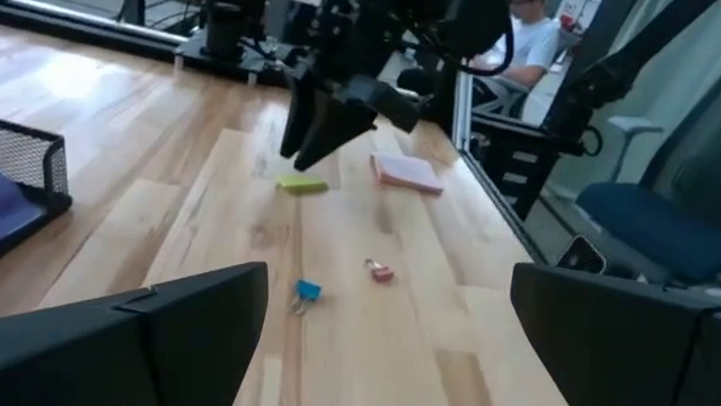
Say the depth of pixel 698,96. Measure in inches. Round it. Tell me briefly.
Along the camera's viewing axis, pixel 698,96 is 89 in out.
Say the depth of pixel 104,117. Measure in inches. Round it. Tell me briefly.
Along the camera's viewing axis, pixel 104,117 is 18 in out.
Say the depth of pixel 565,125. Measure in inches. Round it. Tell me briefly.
Along the camera's viewing axis, pixel 565,125 is 31 in out.
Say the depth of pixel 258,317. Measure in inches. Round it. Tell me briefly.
Along the camera's viewing axis, pixel 258,317 is 4 in out.
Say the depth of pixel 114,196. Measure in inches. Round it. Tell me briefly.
Along the camera's viewing axis, pixel 114,196 is 13 in out.
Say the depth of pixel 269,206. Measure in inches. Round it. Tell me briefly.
Along the camera's viewing axis, pixel 269,206 is 15 in out.
